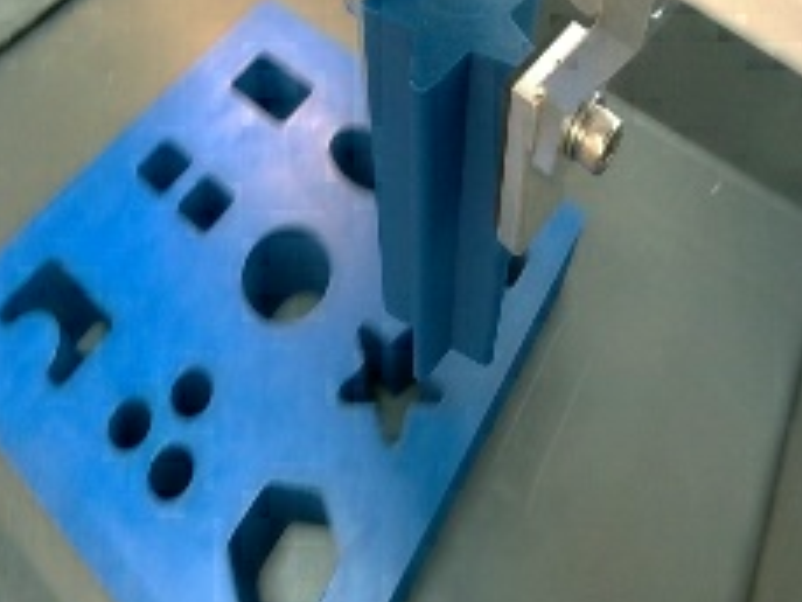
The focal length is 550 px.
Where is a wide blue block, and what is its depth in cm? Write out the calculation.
Pixel: (194, 351)
Edges: (39, 218), (445, 499)
Size in the image = √((445 − 39)² + (499 − 218)²) = 494 px
Real size ≈ 23.0 cm
Depth = focal length × real size / size in the image = 550 × 23.0 / 494 = 25.6 cm
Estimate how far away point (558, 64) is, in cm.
10.8
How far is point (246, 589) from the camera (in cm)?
22.8
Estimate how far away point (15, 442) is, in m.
0.229
